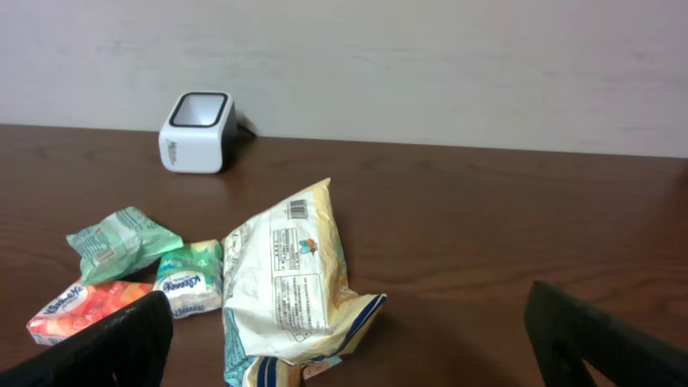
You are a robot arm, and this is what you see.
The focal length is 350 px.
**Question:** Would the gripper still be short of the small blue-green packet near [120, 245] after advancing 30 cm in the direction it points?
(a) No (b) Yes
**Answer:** (a)

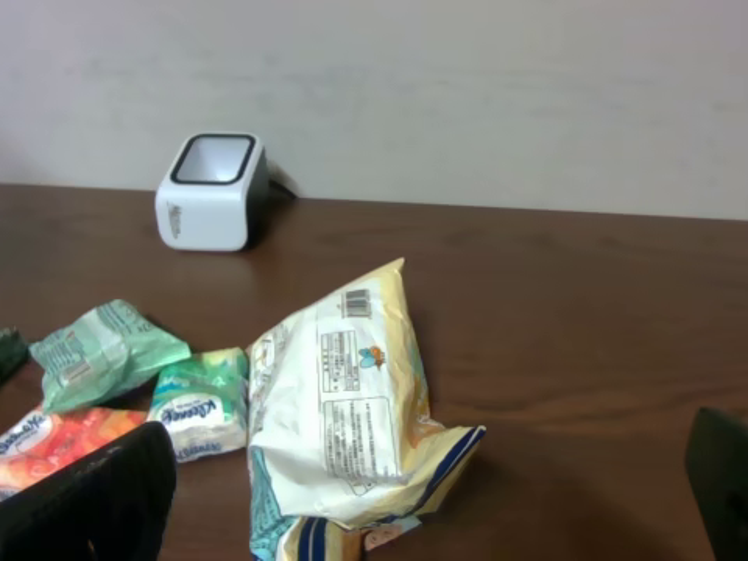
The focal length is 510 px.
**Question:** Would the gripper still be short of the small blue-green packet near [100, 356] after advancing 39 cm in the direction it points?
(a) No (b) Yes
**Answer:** (a)

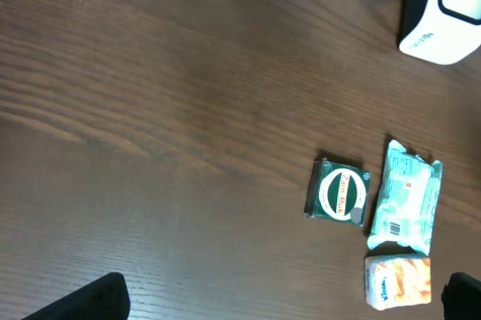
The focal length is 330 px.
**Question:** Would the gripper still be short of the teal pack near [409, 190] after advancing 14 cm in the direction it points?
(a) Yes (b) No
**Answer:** (a)

